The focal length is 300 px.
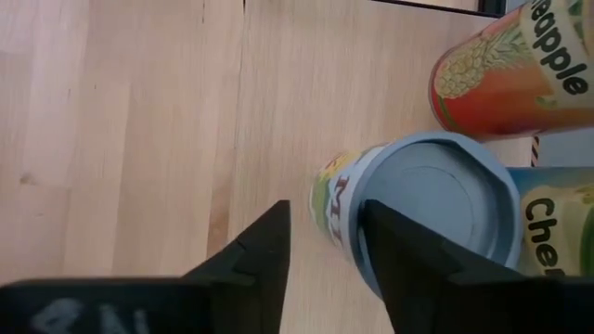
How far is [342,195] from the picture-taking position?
0.389 feet

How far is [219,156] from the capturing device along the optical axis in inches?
12.67

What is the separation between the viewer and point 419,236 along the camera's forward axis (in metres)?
0.075

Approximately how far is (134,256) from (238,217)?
200 mm

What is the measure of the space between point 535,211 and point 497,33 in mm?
86

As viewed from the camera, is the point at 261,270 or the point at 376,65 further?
the point at 376,65

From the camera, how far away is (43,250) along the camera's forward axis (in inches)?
11.79

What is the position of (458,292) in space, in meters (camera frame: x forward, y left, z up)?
(0.054, -0.030, -0.023)

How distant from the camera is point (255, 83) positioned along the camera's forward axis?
0.588 ft

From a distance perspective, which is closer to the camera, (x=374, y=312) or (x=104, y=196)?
(x=374, y=312)

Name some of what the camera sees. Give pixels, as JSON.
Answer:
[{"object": "mix can", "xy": [422, 218]}]

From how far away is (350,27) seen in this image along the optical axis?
0.186m

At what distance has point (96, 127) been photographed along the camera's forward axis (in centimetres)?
30.6

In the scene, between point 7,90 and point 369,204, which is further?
point 7,90

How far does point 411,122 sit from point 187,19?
26.3 cm

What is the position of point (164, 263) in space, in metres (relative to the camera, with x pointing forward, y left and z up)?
(0.314, 0.139, -0.102)

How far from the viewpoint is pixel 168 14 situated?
315 millimetres

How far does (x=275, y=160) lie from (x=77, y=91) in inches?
10.12
